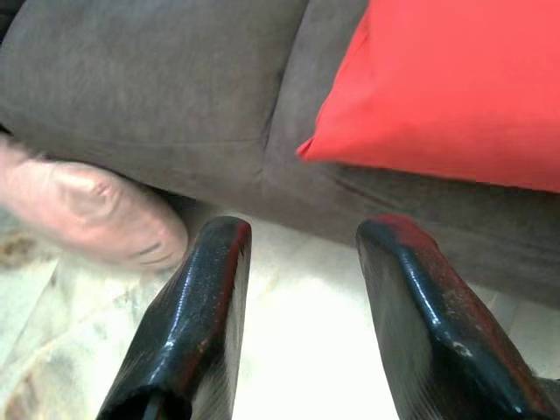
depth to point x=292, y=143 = 0.344m
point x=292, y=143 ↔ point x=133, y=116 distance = 0.208m
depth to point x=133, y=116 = 0.421m
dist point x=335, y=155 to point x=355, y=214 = 0.097m
